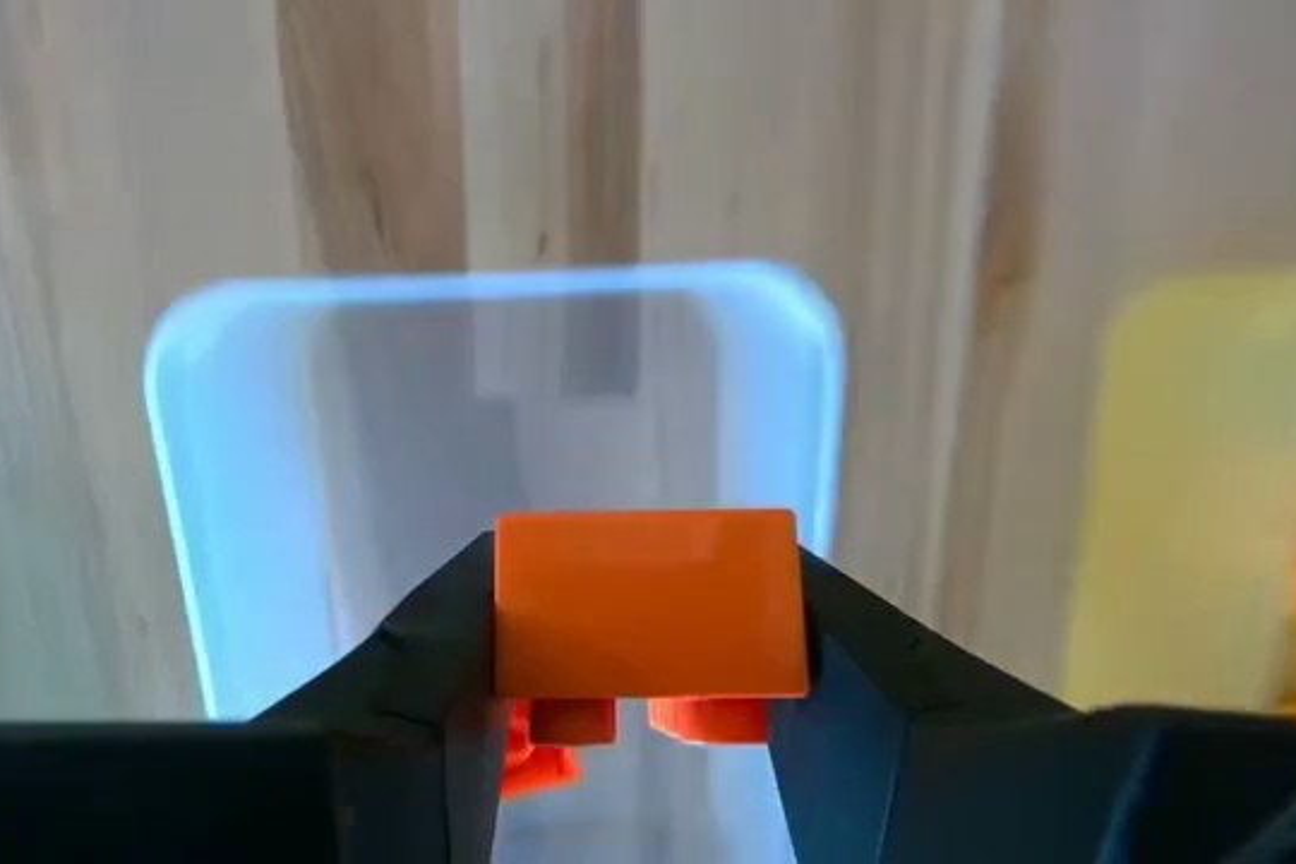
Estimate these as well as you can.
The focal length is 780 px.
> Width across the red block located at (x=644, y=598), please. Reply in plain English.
A gripper closing on the red block located at (x=644, y=598) needs an opening of about 1.8 centimetres.
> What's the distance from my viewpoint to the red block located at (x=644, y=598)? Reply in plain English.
The red block located at (x=644, y=598) appears at a camera distance of 8.0 centimetres.
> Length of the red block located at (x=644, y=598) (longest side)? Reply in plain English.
Tip to tip, the red block located at (x=644, y=598) measures about 3.1 centimetres.
